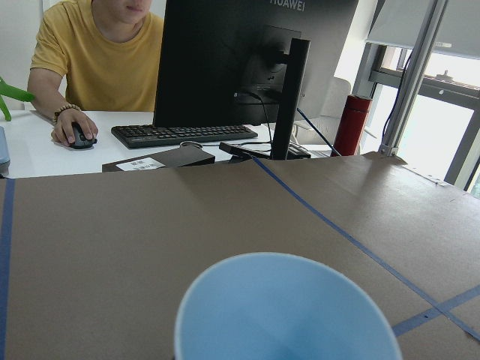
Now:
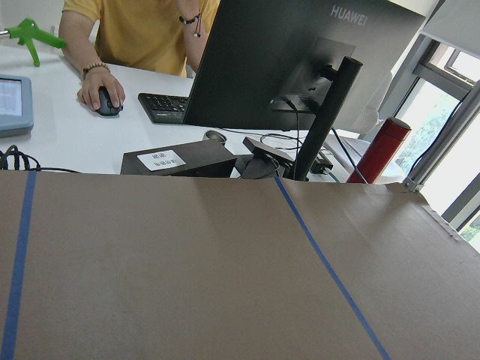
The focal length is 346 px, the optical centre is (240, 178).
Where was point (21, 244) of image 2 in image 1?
[5, 231]
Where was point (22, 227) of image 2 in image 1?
[5, 219]
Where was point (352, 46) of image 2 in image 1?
[298, 31]
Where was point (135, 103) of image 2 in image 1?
[109, 136]
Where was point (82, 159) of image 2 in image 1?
hidden
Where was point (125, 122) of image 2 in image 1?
[101, 151]
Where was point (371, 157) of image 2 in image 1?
[344, 134]
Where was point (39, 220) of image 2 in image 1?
[22, 212]
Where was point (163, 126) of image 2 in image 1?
[139, 149]
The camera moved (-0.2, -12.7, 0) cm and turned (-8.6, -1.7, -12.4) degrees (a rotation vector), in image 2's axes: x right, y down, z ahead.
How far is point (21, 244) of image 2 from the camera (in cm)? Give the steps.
Match in image 1: (5, 231)
Lens distortion: small
With the camera's turn undone = (5, 231) rotated by (8.6, 1.7, 12.4) degrees = (20, 129)
Shift in y = 129 − 244 = -115 px
Pixels from centre = 129 − 178 = -49 px
Depth = (focal length × move down − pixels from centre × move ahead) / shift = (346 × (-12.7) − (-49) × 0) / (-115) = (-4394.2 − 0) / (-115) = -4394.2 / (-115) = 38.2 cm
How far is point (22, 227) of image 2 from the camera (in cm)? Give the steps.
Match in image 1: (5, 219)
Lens distortion: small
With the camera's turn undone = (5, 219) rotated by (8.6, 1.7, 12.4) degrees = (21, 118)
Shift in y = 118 − 227 = -109 px
Pixels from centre = 118 − 178 = -60 px
Depth = (focal length × move down − pixels from centre × move ahead) / shift = (346 × (-12.7) − (-60) × 0) / (-109) = (-4394.2 − 0) / (-109) = -4394.2 / (-109) = 40.3 cm
